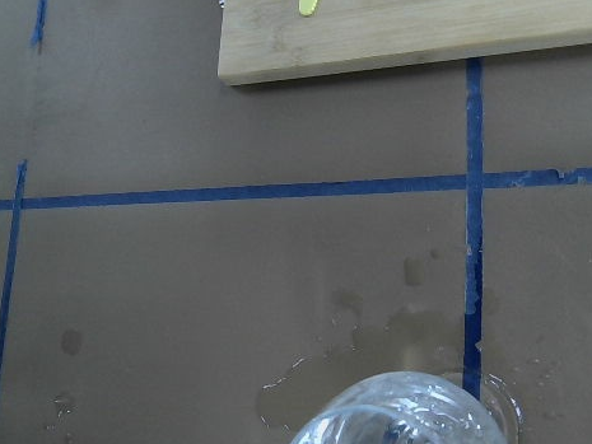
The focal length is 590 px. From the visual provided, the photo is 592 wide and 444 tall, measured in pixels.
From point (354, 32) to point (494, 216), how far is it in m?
0.160

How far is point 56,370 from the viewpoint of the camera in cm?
48.3

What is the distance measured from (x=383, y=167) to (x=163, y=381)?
227 mm

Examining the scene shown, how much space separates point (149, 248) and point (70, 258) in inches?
3.21

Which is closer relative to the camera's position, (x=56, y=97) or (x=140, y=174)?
(x=140, y=174)

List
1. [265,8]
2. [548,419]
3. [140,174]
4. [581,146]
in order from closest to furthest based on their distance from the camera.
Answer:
1. [548,419]
2. [581,146]
3. [265,8]
4. [140,174]

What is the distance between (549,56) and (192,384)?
33.0cm

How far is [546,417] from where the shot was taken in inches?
13.11

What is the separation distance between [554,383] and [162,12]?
41.8 cm

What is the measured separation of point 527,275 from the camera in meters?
0.353

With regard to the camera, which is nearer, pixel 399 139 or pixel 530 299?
pixel 530 299

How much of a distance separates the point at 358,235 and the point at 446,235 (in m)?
0.059

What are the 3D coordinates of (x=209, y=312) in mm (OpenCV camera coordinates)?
(-64, 67, 436)

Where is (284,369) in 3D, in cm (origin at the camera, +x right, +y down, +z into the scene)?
(-0.8, 10.2, 40.3)

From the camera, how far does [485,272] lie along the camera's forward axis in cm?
36.3

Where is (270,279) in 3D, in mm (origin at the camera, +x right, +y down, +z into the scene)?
(-18, 41, 421)

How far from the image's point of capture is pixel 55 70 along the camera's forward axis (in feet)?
1.809

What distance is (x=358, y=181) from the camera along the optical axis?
0.409 m

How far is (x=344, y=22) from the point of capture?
0.419 meters

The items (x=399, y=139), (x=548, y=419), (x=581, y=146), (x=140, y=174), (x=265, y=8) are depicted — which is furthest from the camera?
(x=140, y=174)

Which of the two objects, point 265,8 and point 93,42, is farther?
point 93,42

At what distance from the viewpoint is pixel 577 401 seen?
0.328 meters

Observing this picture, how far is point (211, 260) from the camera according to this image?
0.444 m
